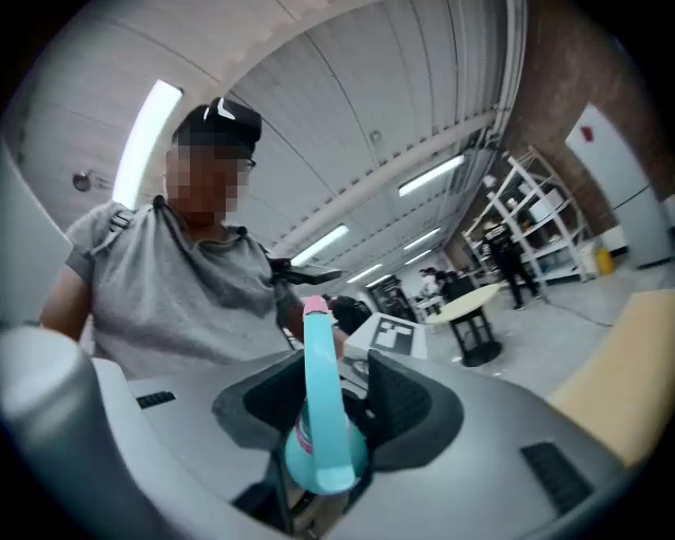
How far is pixel [388, 149] from where the picture was taken? Reply in plain English. -> Maybe 1.78 meters.
Is it the case that pixel [393, 193] is closer to the camera than pixel [374, 157]? -> No.
Camera-to-pixel [437, 359] range? Reply in plain English. -> Its depth is about 2.11 meters.
Depth of pixel [378, 218] minus depth of pixel [346, 214]? Reply in plain English. -> 0.52 meters more distance.
From where this photo was taken, how far away is pixel [461, 299]? Reply in plain English. -> 1.91 meters, roughly.
What distance is there between pixel [437, 359] and pixel [461, 299]? Reply in plain English. -> Around 1.02 meters, point to point.
